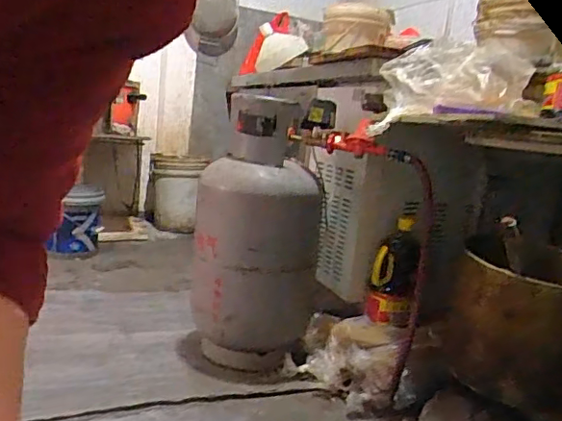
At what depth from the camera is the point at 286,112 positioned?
124.9cm

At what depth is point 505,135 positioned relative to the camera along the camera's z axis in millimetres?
1277

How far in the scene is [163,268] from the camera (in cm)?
200.8

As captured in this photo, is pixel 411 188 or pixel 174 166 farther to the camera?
pixel 174 166

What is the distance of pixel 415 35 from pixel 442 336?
1.26 meters

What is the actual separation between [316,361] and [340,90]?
67.9cm

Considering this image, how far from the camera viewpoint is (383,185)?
1.34 m

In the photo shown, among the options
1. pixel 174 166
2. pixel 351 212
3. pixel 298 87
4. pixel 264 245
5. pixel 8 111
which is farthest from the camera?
pixel 174 166

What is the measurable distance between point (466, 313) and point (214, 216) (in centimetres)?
57.9

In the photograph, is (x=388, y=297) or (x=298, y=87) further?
(x=298, y=87)

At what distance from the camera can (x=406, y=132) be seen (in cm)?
120.2

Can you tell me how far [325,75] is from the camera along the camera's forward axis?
156.3cm

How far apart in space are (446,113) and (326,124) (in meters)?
0.29

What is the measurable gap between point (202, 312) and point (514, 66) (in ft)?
2.84

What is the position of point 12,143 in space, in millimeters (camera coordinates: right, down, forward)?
(-124, -31, 251)

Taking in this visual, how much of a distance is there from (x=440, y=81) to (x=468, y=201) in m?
0.29

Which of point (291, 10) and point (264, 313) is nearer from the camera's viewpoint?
point (264, 313)

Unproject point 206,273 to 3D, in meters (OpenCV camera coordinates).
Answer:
(-0.175, 0.148, 1.277)

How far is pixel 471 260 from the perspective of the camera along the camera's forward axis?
1.04 m

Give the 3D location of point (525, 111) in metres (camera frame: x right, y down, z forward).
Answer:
(0.564, -0.229, 1.254)

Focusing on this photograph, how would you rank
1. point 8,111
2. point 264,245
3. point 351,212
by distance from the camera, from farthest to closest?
point 351,212 > point 264,245 > point 8,111

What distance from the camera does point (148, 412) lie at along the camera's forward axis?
111.8 centimetres

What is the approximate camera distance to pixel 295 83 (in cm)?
172.0
